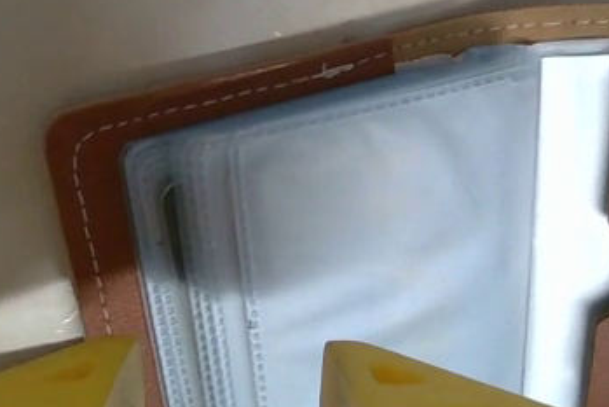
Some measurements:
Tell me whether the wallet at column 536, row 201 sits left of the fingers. no
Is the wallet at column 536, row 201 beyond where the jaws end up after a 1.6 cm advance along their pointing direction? yes
